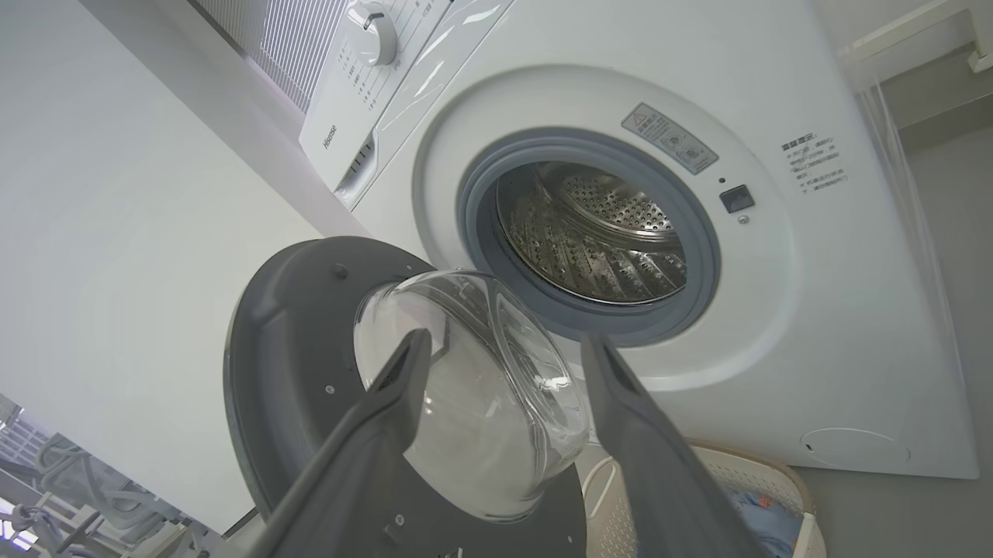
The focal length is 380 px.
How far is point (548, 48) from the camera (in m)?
0.300
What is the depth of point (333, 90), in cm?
45.4
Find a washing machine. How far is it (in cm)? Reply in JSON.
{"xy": [605, 152], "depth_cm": 35.2}
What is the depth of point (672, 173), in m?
0.342
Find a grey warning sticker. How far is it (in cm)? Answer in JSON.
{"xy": [646, 121], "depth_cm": 32.0}
